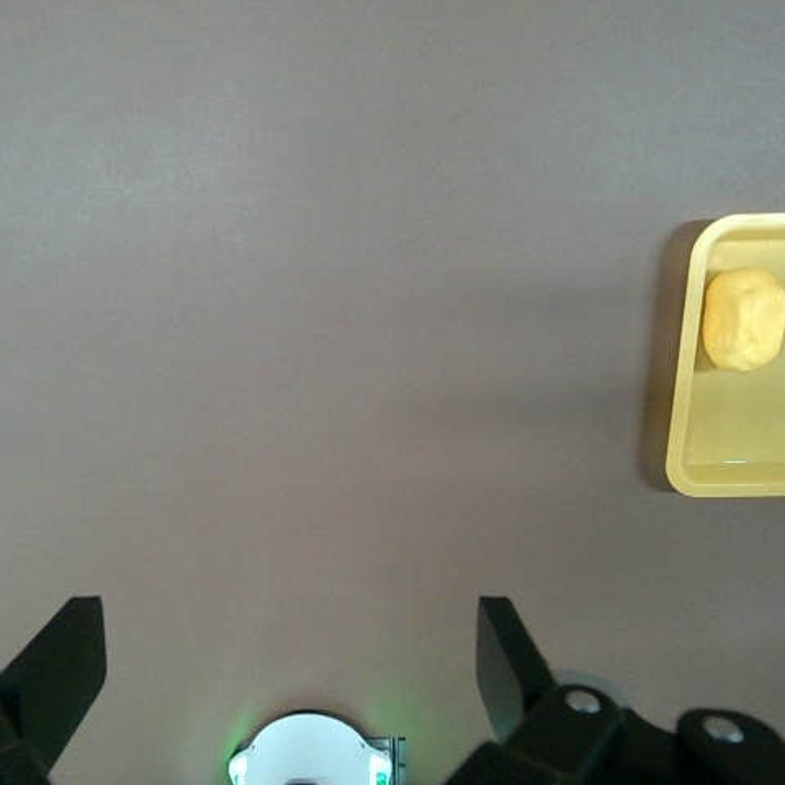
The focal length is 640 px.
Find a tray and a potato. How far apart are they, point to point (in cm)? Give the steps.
Tray: pixel (769, 458), depth ≈ 62.2 cm
Potato: pixel (744, 319), depth ≈ 54.2 cm
Gap across the image ≈ 14.9 cm
Depth gap = 62.2 − 54.2 = 8.0 cm
Straight-line distance = √(gap across the image² + depth gap²) = √(14.9² + 8.0²) = 16.9 cm
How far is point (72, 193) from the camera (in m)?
0.586
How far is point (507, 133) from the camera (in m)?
0.553
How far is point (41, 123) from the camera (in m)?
0.570
